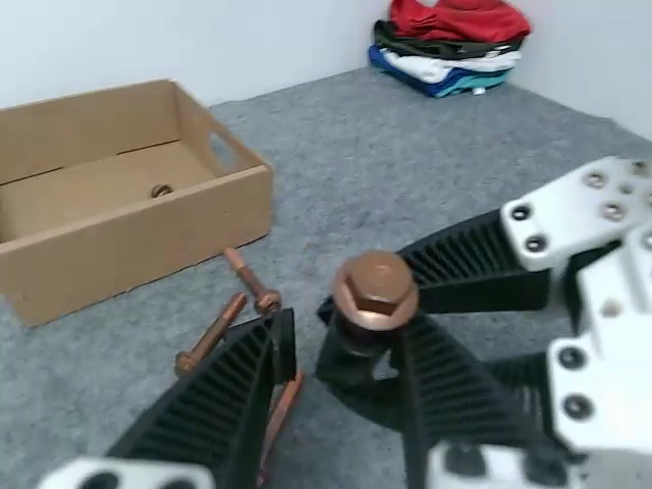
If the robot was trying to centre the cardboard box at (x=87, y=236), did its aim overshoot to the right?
Yes
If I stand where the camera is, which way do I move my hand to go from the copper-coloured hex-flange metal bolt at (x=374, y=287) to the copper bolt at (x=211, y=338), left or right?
Left
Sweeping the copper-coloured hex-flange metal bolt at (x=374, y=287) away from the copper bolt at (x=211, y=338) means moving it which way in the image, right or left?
Right
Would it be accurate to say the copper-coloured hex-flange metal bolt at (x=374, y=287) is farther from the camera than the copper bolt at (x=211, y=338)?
No
